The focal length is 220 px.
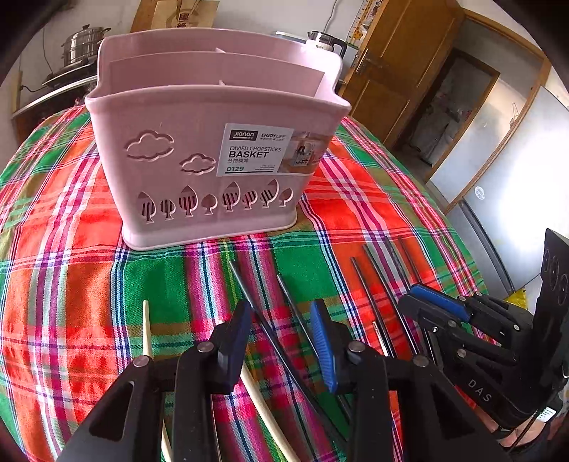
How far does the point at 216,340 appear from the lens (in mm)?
83

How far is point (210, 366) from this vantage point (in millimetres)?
69

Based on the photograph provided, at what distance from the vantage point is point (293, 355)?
126 millimetres

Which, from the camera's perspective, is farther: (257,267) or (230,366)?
(257,267)

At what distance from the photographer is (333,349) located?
0.077 meters

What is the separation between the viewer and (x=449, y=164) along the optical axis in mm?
1943

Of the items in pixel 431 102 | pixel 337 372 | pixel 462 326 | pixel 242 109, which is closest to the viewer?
pixel 337 372

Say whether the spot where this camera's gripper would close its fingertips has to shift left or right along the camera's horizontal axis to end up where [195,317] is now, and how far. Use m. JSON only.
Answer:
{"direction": "left", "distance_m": 0.053}

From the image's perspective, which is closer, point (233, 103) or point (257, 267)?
point (233, 103)

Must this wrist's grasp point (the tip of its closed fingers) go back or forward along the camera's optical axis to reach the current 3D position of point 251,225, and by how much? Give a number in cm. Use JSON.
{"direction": "forward", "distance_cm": 3.7}

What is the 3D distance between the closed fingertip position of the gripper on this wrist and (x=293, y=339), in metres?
0.025

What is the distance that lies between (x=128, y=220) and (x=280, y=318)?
0.394 feet

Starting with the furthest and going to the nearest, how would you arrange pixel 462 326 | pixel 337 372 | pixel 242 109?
pixel 462 326
pixel 242 109
pixel 337 372

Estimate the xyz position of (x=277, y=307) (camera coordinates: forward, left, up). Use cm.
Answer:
(14.2, 0.3, -3.9)

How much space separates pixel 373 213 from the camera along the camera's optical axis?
0.763ft

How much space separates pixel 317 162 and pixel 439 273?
205 mm

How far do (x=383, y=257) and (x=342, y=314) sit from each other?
81 millimetres

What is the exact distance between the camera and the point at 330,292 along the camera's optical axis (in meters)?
0.160

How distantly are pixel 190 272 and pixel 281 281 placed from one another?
0.063 metres

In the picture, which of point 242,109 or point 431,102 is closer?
point 242,109

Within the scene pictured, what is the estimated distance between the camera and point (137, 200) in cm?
10.7

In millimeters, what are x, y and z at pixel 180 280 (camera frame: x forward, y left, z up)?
(130, 66, -21)

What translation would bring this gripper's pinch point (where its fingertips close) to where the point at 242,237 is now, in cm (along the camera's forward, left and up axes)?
(3.5, 3.0, 4.4)

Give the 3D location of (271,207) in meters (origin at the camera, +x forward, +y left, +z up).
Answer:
(0.162, 0.008, 0.031)

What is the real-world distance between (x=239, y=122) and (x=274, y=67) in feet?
0.192

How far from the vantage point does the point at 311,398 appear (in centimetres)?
11.2

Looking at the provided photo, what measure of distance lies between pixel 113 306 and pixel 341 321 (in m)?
0.157
